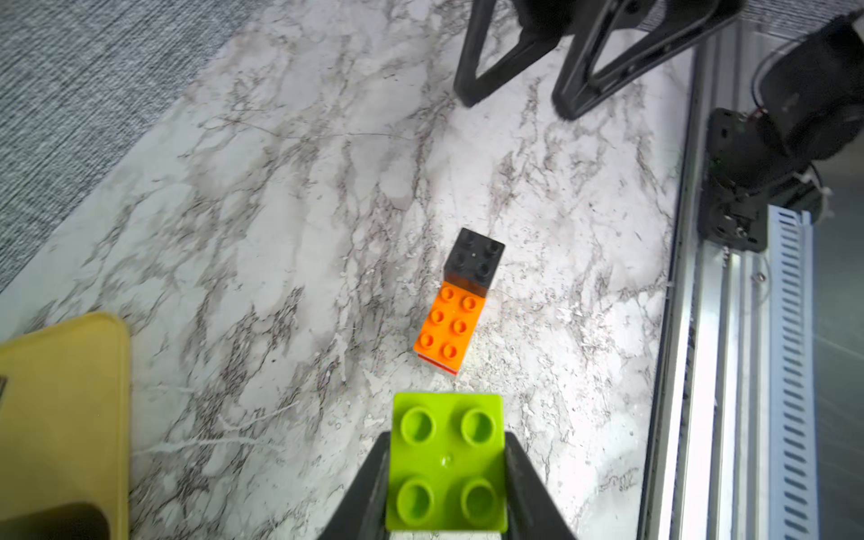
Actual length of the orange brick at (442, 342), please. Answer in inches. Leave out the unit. 1.9
